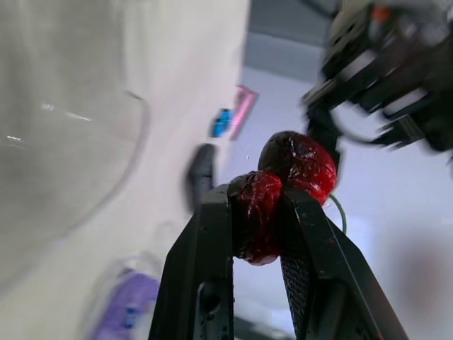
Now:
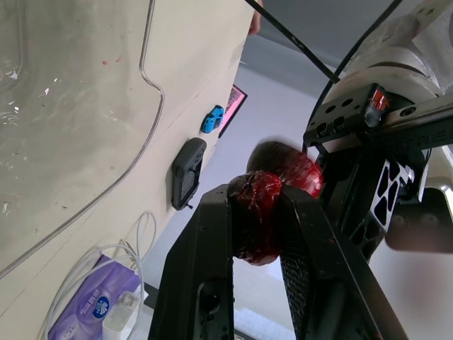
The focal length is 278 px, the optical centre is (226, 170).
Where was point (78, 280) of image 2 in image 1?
[104, 293]
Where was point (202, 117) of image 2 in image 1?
[207, 122]
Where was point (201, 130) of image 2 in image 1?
[209, 135]
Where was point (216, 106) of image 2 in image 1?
[221, 110]
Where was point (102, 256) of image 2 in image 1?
[124, 267]
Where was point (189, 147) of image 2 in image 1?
[199, 153]
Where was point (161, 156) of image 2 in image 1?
[171, 165]
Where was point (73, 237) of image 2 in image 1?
[91, 252]
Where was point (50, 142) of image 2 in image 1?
[50, 164]
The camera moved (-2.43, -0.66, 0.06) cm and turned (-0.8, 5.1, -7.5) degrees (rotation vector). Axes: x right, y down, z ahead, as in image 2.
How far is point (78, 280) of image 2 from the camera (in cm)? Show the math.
Match in image 1: (104, 293)
Lens distortion: small
Corrected for the turn = (104, 293) rotated by (0.8, -5.1, 7.5) degrees = (58, 275)
Shift in x = 58 − 78 = -20 px
Pixels from centre = 58 − 226 = -168 px
Depth = (focal length × move right − pixels from centre × move ahead) ÷ shift = (278 × (-2.43) − (-168) × 0.06) ÷ (-20) = (-675.54 − (-10.08)) ÷ (-20) = -665.46 ÷ (-20) = 33.3 cm
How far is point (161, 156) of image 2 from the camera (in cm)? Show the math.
Match in image 1: (171, 165)
Lens distortion: small
Corrected for the turn = (171, 165) rotated by (0.8, -5.1, 7.5) degrees = (146, 152)
Shift in x = 146 − 161 = -15 px
Pixels from centre = 146 − 226 = -80 px
Depth = (focal length × move right − pixels from centre × move ahead) ÷ shift = (278 × (-2.43) − (-80) × 0.06) ÷ (-15) = (-675.54 − (-4.8)) ÷ (-15) = -670.74 ÷ (-15) = 44.7 cm
